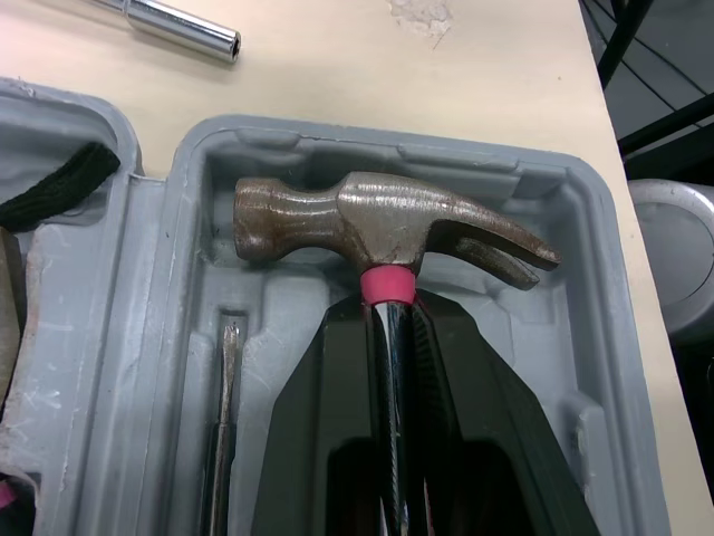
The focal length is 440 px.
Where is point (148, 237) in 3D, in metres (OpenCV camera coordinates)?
(-0.049, -0.007, 0.103)

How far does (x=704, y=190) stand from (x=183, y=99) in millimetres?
259

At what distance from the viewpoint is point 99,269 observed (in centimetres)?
9.7

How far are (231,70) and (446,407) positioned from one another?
12.1 centimetres

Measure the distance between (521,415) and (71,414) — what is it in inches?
3.48

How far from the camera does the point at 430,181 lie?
11.7 centimetres

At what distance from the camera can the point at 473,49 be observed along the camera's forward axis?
0.493ft

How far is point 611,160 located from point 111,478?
0.160 m

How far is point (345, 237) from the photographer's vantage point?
0.096m

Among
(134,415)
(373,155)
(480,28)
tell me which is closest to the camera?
(134,415)

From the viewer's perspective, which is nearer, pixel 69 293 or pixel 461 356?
pixel 461 356

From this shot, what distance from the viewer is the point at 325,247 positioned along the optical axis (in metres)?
0.099

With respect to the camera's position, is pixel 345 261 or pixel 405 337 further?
pixel 345 261

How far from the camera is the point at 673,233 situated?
0.227 meters

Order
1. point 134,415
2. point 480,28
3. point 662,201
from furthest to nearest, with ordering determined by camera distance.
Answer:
point 662,201, point 480,28, point 134,415

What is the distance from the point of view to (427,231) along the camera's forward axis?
0.319 ft

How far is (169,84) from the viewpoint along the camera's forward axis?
132 mm

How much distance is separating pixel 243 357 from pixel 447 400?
0.052 meters

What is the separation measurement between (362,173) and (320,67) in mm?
59

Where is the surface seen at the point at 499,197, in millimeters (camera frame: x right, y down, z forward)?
(40, -20, 123)

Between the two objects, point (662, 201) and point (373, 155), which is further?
point (662, 201)

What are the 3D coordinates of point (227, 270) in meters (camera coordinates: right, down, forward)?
(-0.031, 0.001, 0.105)

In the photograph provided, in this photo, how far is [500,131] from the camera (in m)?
0.138
